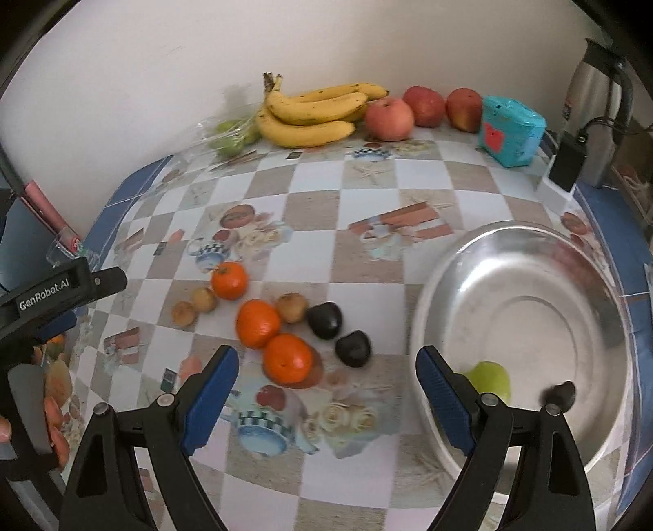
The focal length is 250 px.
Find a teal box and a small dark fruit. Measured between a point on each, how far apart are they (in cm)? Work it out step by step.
Teal box: at (511, 133), depth ≈ 21.2 cm
Small dark fruit: at (352, 349), depth ≈ 17.1 cm
Offset across the image ≈ 32.3 cm
Depth offset = 21.2 − 17.1 = 4.1 cm
Straight-line distance = √(offset across the image² + depth offset²) = √(32.3² + 4.1²) = 32.6 cm
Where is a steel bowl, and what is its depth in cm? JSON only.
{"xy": [515, 297], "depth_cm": 17.7}
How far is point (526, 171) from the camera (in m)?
0.248
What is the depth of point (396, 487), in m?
0.128
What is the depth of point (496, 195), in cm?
23.4
